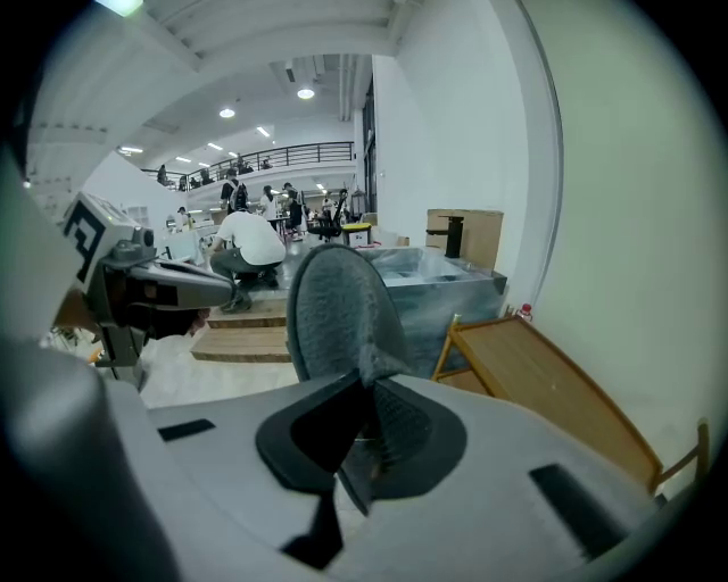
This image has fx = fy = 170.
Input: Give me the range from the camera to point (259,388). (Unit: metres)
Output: Depth: 0.93 metres.
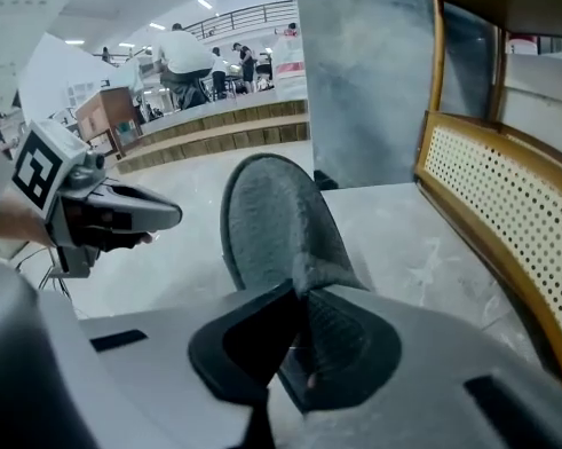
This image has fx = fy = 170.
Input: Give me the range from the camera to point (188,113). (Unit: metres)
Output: Depth: 1.34 metres.
